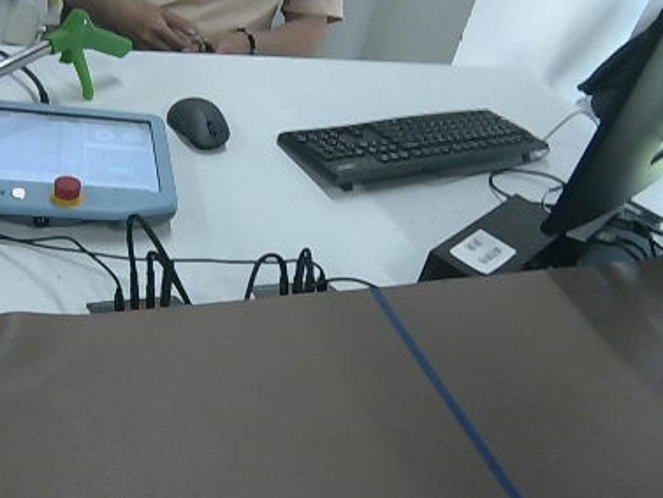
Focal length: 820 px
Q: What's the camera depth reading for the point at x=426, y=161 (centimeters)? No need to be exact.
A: 119 centimeters.
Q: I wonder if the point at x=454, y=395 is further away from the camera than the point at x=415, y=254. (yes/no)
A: No.
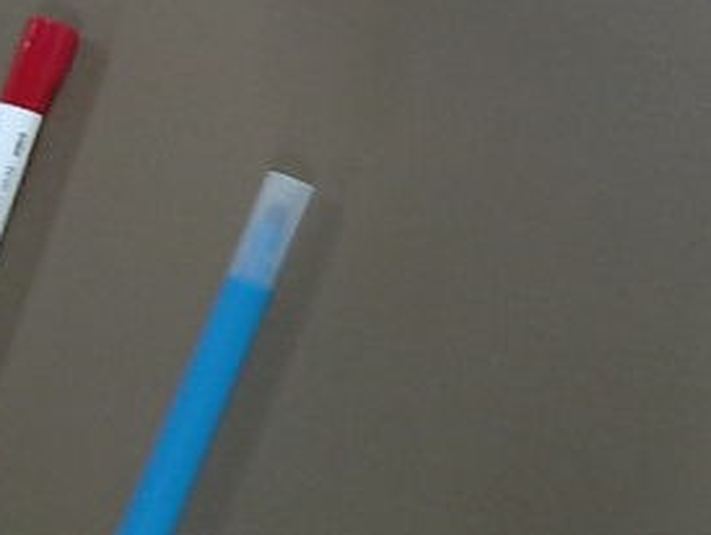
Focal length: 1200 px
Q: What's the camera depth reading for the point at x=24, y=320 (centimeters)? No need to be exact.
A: 41 centimeters.
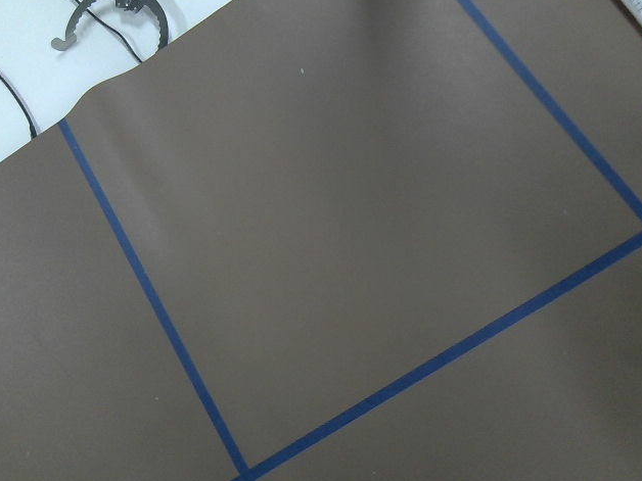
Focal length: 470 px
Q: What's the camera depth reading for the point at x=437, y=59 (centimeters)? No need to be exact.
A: 44 centimeters.
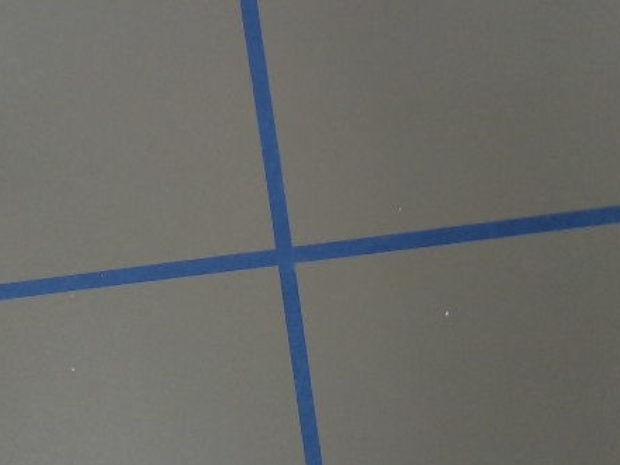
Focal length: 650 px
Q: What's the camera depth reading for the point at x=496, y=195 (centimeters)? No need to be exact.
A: 39 centimeters.
